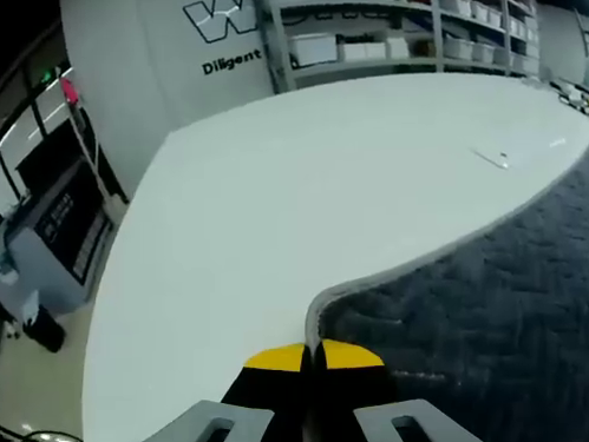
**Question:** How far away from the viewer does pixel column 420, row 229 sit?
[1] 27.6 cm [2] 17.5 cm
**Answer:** [2]

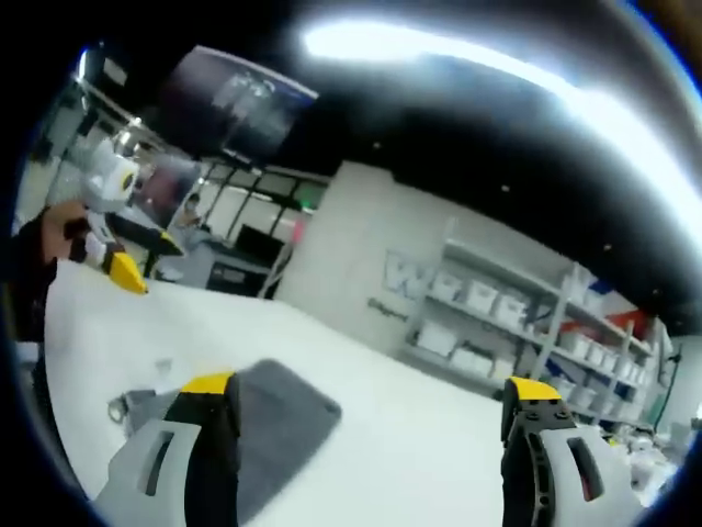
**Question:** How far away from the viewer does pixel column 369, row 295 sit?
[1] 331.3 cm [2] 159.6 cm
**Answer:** [1]

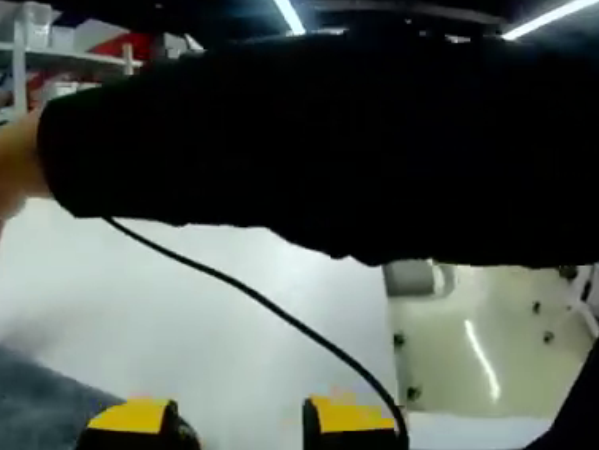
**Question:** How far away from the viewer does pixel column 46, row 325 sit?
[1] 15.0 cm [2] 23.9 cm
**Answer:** [2]

